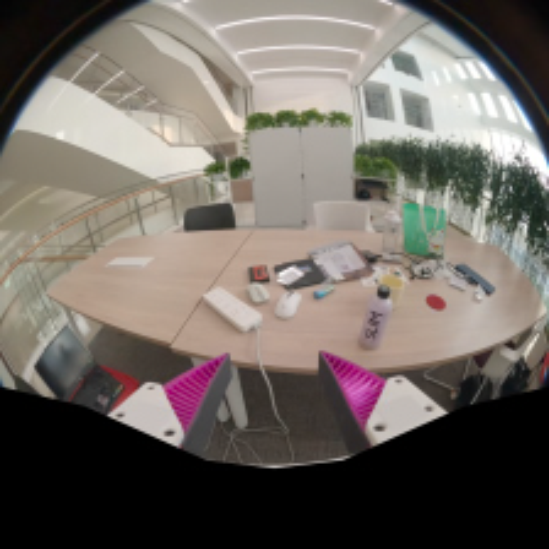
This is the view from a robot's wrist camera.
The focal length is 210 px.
Prompt: Give me the depth of point [275, 209]. (Unit: m)
Response: 3.32 metres

Prompt: How far off is point [253, 197] from whoever took this picture? (Unit: m)
Response: 3.27 metres

Prompt: is point [136, 189] nearer to camera compared to point [359, 128]
Return a boolean.
Response: True

Prompt: Which one is more in the foreground, point [216, 118] or point [408, 145]?
Response: Point [408, 145]

